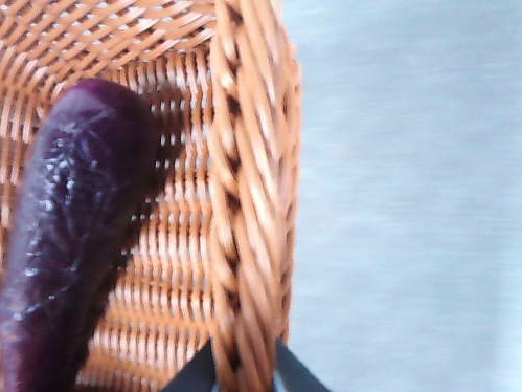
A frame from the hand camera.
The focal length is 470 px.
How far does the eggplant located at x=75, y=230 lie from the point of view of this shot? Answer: 0.190 m
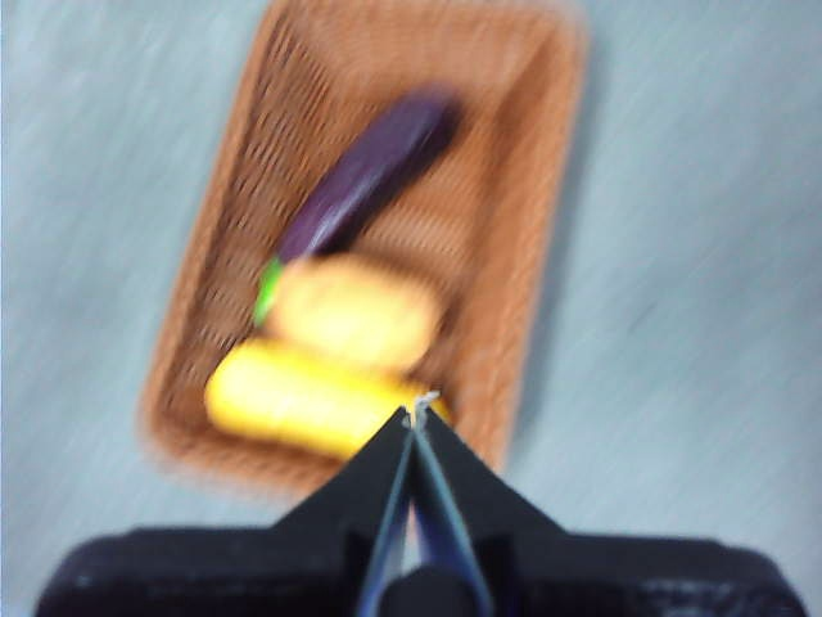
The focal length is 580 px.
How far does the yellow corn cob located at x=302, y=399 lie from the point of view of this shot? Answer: 0.309 m
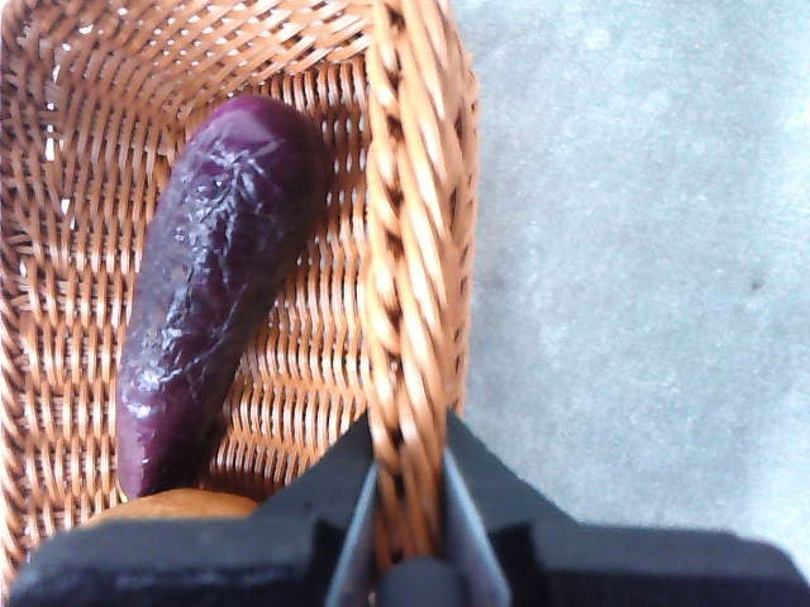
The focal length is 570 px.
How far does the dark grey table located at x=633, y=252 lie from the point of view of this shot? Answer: 0.225 m
